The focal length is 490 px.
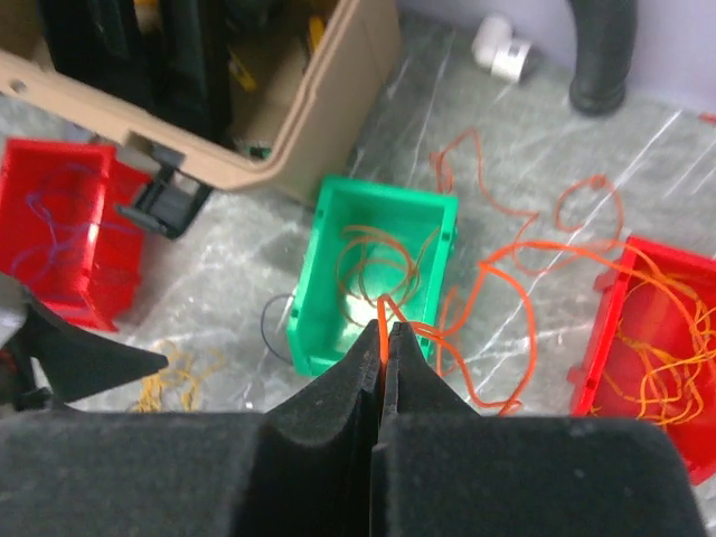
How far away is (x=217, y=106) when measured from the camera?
50.3cm

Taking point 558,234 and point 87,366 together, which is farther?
point 558,234

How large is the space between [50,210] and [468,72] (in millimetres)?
466

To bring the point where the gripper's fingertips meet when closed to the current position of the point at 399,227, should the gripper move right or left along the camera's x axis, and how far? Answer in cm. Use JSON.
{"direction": "right", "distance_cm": 3.3}

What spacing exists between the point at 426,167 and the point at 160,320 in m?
0.325

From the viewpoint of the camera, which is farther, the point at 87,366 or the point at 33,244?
the point at 33,244

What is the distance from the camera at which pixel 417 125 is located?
19.75 inches

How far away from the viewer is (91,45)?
53.6 centimetres

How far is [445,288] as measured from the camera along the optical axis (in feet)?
1.558

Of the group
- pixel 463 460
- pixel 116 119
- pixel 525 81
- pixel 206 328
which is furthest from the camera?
pixel 206 328

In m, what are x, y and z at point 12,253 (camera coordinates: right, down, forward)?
(-0.344, -0.015, 0.521)

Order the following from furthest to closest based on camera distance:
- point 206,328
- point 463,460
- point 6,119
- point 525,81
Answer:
point 6,119
point 206,328
point 525,81
point 463,460

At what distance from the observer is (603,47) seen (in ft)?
1.208

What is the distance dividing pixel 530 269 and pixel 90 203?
486 mm

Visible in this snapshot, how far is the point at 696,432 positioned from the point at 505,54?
382 millimetres

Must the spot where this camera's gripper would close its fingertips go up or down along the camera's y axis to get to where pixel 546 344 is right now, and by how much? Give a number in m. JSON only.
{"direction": "down", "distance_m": 0.054}

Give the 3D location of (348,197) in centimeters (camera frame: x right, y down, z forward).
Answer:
(-0.7, -6.4, 44.3)

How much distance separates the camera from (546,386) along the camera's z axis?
17.41 inches

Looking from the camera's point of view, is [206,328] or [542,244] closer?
[542,244]

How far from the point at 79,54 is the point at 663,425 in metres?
0.684

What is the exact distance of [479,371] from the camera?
0.458 metres

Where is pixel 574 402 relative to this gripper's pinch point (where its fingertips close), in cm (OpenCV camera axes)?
(17.2, 9.5, 24.2)

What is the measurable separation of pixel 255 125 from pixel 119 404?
33.0 centimetres

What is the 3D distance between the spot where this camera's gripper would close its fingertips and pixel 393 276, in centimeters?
33.5

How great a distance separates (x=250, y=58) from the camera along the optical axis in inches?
21.57

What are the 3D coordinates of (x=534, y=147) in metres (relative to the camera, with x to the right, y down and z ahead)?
(0.177, -0.122, 0.472)

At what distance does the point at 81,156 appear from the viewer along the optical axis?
0.508 m
